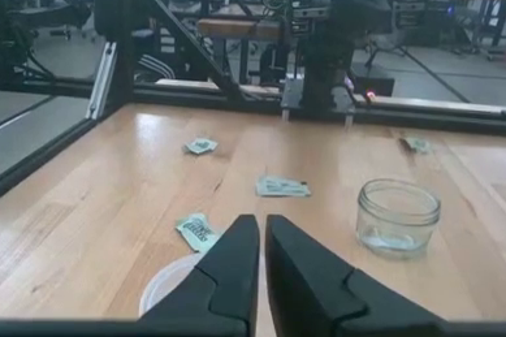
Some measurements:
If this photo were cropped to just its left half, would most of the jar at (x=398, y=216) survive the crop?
no
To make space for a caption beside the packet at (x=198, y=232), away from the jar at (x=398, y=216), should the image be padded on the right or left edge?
left
